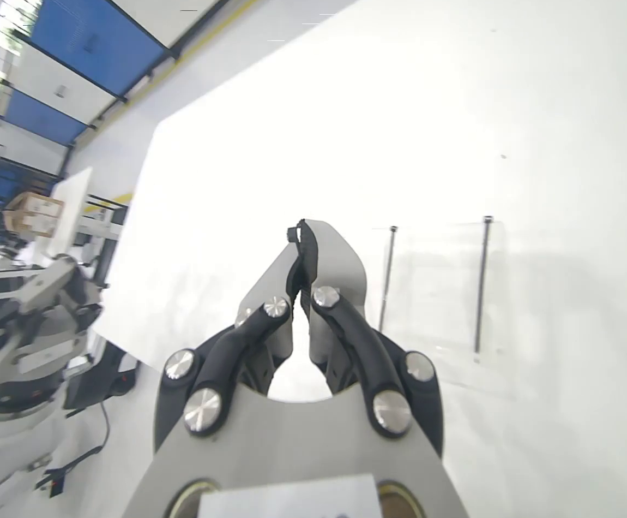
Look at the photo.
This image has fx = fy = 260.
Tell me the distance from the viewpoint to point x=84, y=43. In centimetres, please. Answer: 218.5 centimetres
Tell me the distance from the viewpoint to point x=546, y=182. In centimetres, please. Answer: 18.9 centimetres
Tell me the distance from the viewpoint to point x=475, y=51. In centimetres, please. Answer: 23.2 centimetres
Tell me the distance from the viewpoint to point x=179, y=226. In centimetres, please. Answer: 47.3 centimetres
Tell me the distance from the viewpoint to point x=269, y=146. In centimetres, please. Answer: 37.2 centimetres
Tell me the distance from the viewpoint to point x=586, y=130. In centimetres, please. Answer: 18.1 centimetres
